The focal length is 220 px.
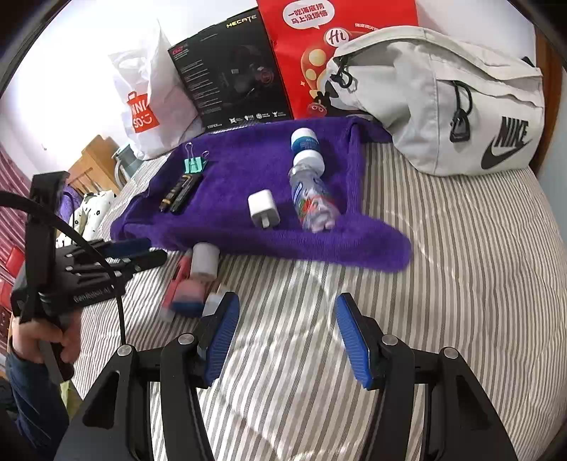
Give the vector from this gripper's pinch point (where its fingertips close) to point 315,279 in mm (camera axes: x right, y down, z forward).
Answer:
(23, -2, 62)

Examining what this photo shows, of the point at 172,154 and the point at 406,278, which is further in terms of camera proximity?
the point at 172,154

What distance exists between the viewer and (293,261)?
20.7 cm

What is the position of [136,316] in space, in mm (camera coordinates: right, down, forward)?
(-191, 95, 213)

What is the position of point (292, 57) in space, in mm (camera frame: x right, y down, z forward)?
(6, -281, 247)

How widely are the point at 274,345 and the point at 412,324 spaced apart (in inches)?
4.54

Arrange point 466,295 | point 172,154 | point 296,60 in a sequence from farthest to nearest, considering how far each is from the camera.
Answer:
point 172,154 > point 296,60 > point 466,295

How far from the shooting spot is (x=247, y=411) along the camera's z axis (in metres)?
0.136

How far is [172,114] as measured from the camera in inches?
14.34

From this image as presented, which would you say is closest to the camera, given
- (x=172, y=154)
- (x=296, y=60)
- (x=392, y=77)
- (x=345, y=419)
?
(x=345, y=419)

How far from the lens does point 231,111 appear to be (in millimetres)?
378

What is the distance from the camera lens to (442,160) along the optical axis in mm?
189

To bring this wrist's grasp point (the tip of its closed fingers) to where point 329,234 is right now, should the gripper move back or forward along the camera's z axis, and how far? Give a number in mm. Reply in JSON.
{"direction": "forward", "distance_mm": 38}

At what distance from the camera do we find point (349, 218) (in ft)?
0.553

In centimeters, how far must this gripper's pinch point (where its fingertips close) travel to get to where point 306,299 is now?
5.8

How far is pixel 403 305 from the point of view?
0.514 ft

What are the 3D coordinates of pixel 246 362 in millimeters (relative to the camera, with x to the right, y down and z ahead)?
(-36, 103, 162)

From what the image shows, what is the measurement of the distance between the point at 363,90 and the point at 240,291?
25.6 cm

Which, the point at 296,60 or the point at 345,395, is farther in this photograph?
the point at 296,60

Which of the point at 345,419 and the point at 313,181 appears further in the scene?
the point at 313,181

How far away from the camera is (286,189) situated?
0.256m

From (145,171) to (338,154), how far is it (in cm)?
46.6

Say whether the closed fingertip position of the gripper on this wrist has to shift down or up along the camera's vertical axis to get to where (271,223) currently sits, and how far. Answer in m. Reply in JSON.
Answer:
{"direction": "up", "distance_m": 0.054}

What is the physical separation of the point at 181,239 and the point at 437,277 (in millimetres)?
263

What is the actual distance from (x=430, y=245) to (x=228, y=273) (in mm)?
204

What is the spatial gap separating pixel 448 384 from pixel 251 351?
0.156 meters

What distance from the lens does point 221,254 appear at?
23.1cm
